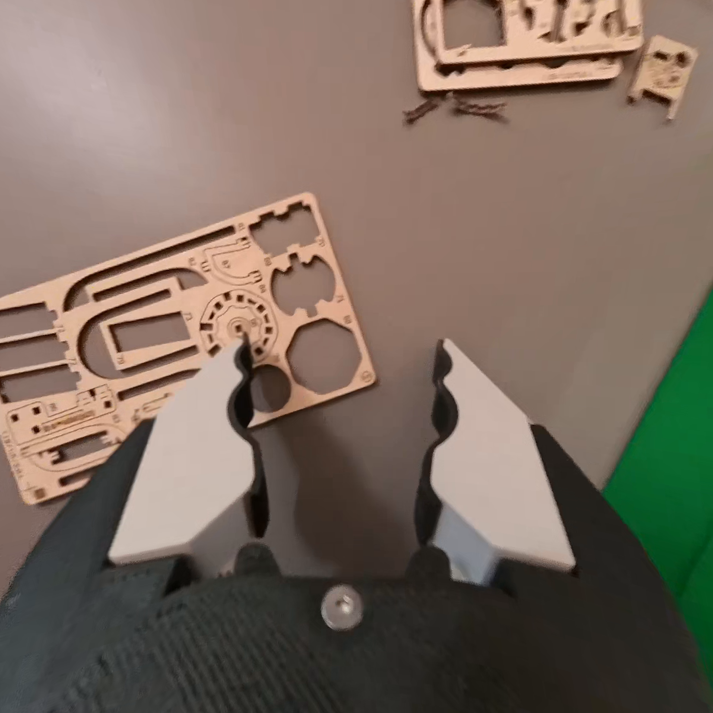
Q1. Find the distance between the surface at (49, 458) and the camera.
A1. 5.9 inches

Q2. Let me know whether the surface at (142, 141) is farther from the camera than 2.9 inches.
A2. yes

Q3. Need depth of the surface at (172, 245) from the camera.
A3. 6.0 inches

Q4. So which is further, the surface at (565, 486) or the surface at (690, 552)?
A4. the surface at (690, 552)

Q5. What is the distance between the camera and the surface at (532, 339)?
A5. 6.5 inches

Q6. Quick one: depth of the surface at (465, 100)?
A6. 6.5 inches

Q7. what is distance between the surface at (565, 486) and the surface at (532, 339)
A7. 4.2 inches

